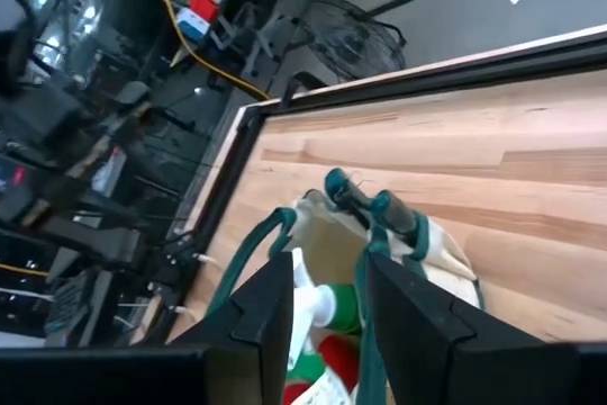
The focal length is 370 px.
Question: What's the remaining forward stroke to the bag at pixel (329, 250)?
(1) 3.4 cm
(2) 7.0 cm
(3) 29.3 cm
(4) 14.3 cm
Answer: (4) 14.3 cm

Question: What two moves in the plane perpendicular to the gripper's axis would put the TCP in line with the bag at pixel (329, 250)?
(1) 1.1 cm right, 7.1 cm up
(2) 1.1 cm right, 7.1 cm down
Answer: (2) 1.1 cm right, 7.1 cm down

